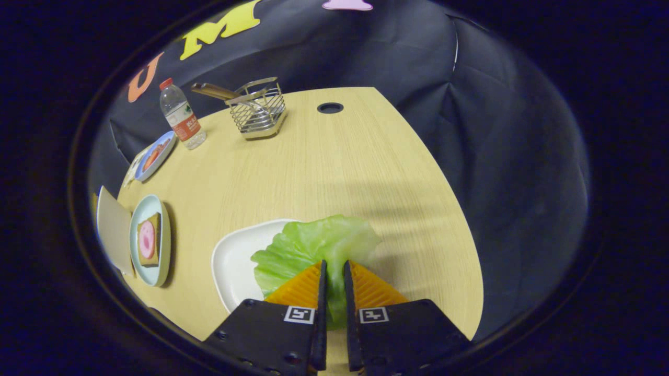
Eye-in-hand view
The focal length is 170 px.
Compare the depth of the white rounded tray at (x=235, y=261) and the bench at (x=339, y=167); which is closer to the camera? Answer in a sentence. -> Pretty sure it's the white rounded tray.
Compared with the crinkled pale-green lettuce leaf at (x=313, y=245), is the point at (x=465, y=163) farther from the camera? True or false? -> true
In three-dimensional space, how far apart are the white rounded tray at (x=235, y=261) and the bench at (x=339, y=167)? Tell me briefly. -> About 7.4 inches apart.
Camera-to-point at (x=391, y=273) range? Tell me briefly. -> Roughly 5.4 inches.
